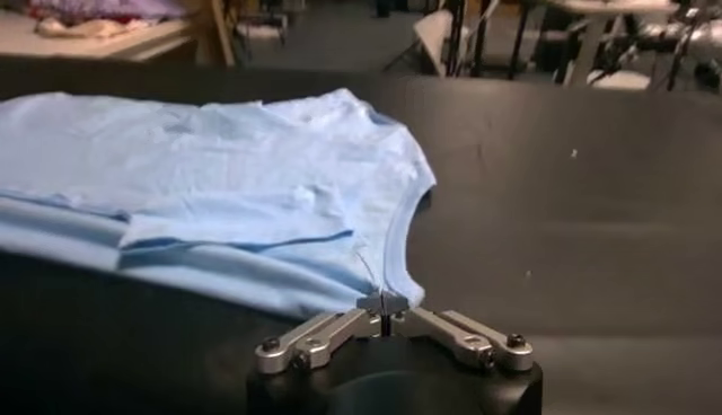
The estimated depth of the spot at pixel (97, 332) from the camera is 24.4 cm.
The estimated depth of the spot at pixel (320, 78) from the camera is 62.6 cm.
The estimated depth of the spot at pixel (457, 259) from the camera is 29.4 cm.
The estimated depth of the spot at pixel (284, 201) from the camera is 32.2 cm.
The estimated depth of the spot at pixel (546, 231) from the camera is 31.9 cm.
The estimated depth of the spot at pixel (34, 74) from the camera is 65.1 cm.
